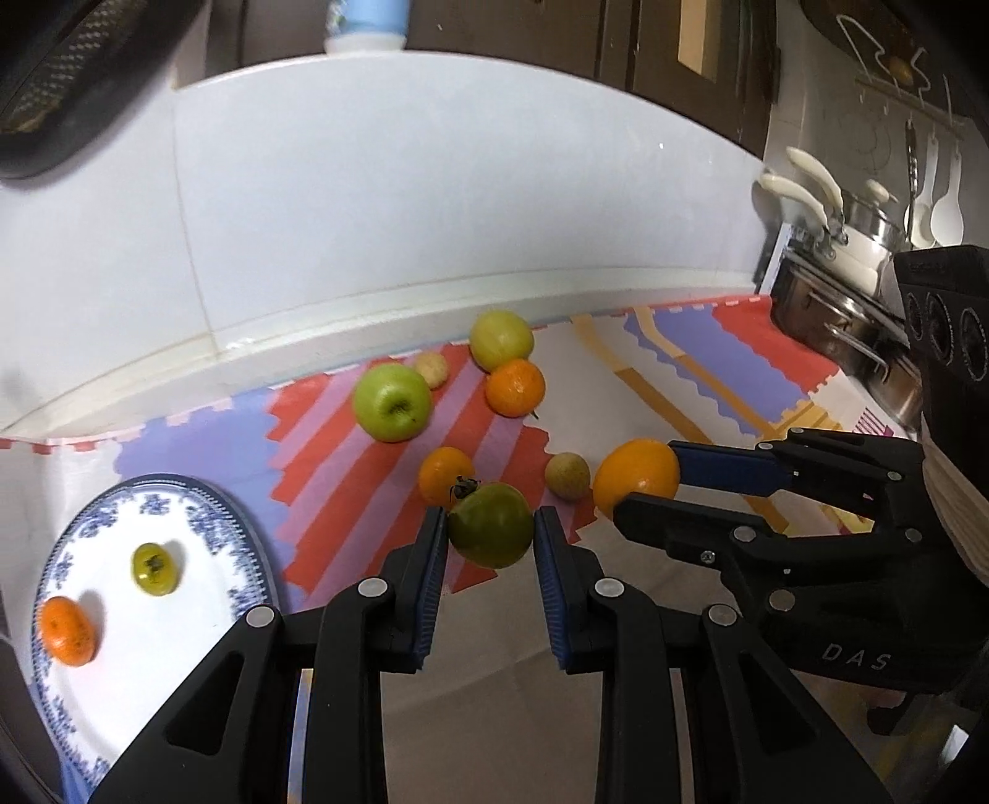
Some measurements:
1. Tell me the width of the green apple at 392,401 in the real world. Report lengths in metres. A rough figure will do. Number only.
0.05
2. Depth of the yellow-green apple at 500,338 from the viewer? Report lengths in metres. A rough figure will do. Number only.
0.27
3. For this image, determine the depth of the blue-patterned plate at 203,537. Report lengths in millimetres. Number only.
161
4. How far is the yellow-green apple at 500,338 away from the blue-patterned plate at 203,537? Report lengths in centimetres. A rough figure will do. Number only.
24
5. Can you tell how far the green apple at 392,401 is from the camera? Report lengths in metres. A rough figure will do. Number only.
0.22
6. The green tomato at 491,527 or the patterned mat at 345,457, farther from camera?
patterned mat
